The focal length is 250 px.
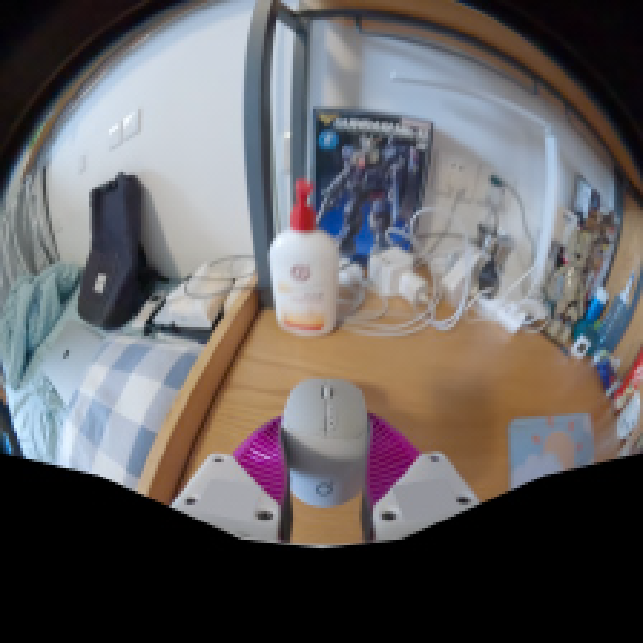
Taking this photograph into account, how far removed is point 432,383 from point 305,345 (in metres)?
0.176

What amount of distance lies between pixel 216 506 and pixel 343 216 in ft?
1.427

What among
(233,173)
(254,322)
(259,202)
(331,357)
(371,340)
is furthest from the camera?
(233,173)

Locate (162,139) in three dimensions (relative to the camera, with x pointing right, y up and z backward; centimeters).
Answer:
(-40.7, 46.1, -39.8)

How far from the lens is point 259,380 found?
0.299m

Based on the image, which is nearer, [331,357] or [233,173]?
[331,357]

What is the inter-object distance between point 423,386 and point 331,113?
420 mm

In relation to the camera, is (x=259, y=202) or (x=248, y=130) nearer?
(x=248, y=130)

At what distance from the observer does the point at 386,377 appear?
0.997ft

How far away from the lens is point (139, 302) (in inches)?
22.92

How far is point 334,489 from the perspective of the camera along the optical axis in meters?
0.124

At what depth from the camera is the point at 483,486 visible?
0.609 ft

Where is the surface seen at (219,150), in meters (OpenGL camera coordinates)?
(-0.229, 0.380, -0.429)

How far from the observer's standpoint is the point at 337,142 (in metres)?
0.321

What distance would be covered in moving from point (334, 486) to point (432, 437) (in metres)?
0.171

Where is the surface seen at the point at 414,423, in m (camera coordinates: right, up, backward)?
(0.106, -0.117, -0.257)

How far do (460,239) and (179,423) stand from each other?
57.7 cm

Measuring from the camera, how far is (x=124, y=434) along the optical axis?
0.777ft

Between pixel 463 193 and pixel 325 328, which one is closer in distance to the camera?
pixel 325 328

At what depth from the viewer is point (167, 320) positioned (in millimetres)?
512

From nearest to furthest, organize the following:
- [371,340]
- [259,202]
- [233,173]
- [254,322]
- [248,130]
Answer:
[248,130] → [259,202] → [371,340] → [254,322] → [233,173]

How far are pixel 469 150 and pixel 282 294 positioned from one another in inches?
17.18

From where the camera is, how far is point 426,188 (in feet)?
1.323
